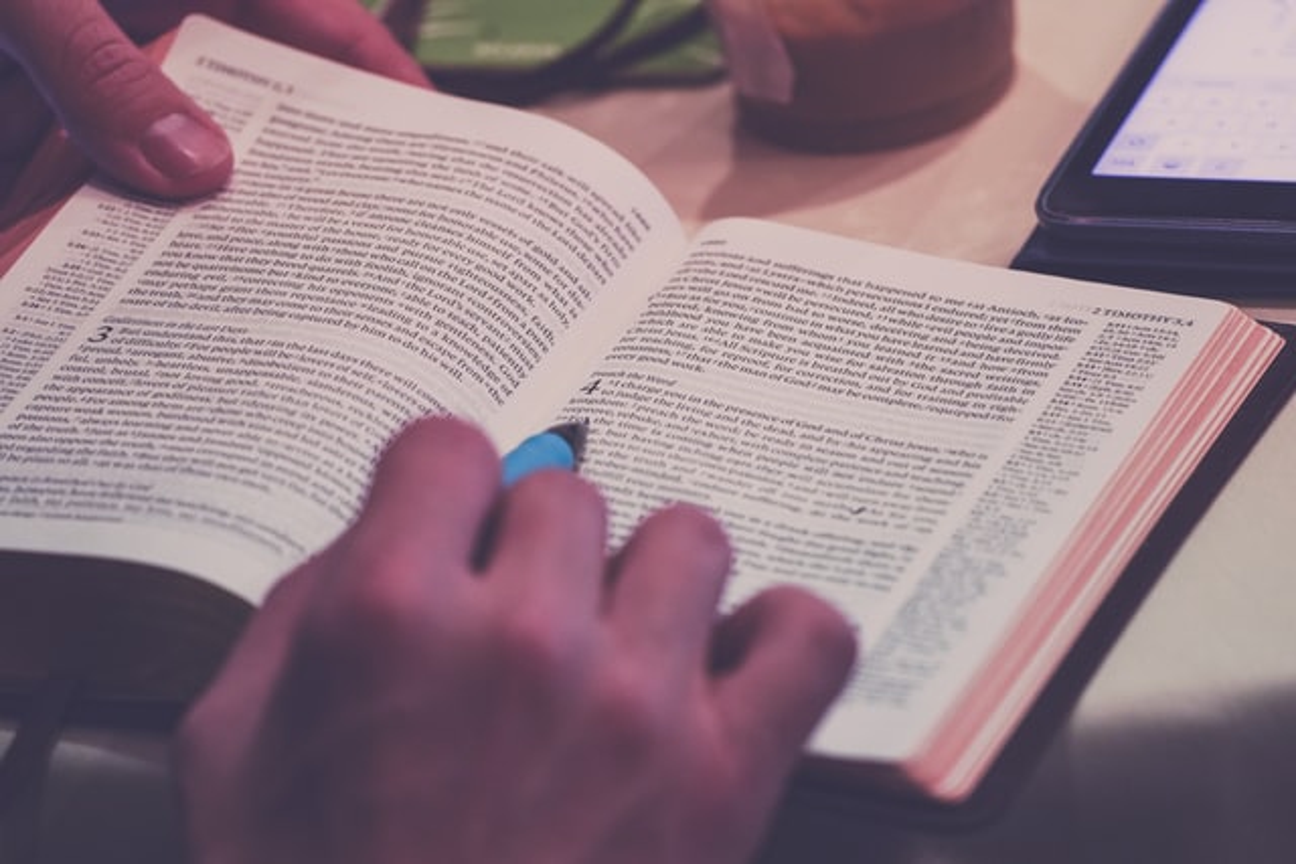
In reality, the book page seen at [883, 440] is 12.3 cm wide.
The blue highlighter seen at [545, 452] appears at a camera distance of 54.2 cm.
